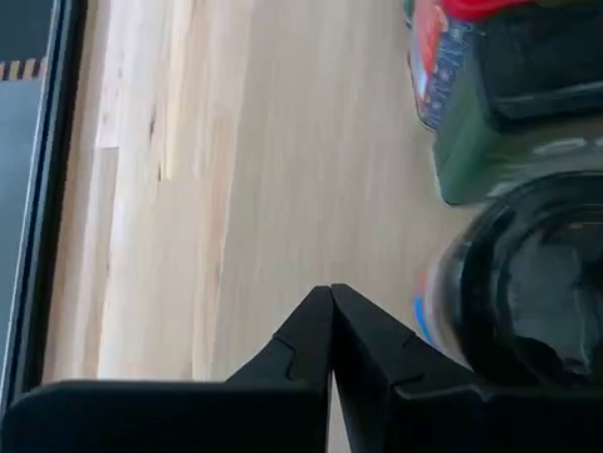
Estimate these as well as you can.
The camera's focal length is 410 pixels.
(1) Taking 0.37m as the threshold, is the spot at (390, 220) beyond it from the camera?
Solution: nope
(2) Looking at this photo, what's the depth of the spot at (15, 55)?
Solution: 143.6cm
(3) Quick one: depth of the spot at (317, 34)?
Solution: 19.7cm
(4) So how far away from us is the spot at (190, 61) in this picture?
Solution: 38.1cm
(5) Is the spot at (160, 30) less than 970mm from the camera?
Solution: yep
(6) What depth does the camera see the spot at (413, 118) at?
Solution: 18.1cm
